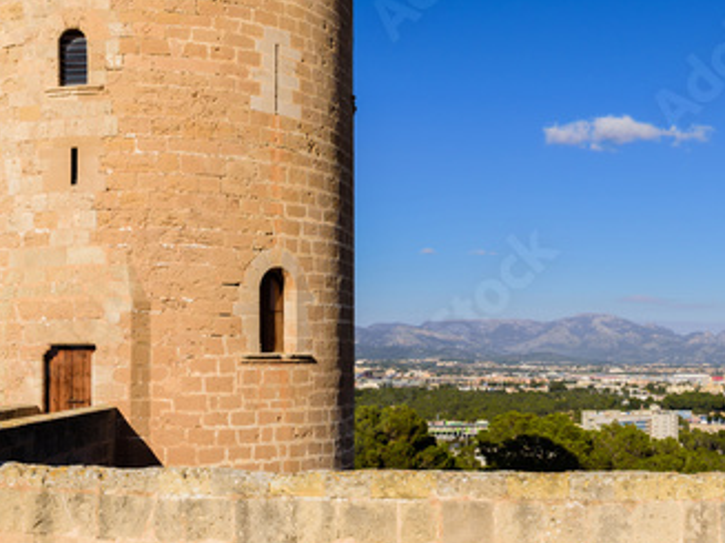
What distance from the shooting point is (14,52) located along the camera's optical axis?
14.3 meters

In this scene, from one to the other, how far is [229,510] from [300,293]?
649 cm

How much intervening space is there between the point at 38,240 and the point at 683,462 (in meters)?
26.4

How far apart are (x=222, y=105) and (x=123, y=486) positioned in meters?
6.39

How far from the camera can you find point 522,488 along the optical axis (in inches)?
294

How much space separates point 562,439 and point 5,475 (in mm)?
29310

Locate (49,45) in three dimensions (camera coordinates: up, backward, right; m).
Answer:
(2.51, -14.07, -3.32)

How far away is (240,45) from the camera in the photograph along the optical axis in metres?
14.1

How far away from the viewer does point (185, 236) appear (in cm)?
1384

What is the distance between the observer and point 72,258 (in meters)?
13.9

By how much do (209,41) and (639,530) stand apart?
28.2 ft

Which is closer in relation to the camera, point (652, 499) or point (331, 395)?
point (652, 499)

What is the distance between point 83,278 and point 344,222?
10.4ft

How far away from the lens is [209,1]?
13980 mm

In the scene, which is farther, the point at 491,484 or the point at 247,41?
the point at 247,41

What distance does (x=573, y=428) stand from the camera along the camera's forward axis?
3929 centimetres

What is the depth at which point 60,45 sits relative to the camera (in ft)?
46.4

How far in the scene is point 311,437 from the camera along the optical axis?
47.9 ft

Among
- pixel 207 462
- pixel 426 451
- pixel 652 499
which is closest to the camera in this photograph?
pixel 652 499

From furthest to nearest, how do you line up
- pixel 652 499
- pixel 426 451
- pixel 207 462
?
pixel 426 451 → pixel 207 462 → pixel 652 499

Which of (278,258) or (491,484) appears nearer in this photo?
(491,484)

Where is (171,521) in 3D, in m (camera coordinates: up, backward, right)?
(-1.60, -8.24, -1.16)

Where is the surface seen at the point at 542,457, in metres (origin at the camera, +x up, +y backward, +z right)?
(-5.54, -35.50, 5.36)
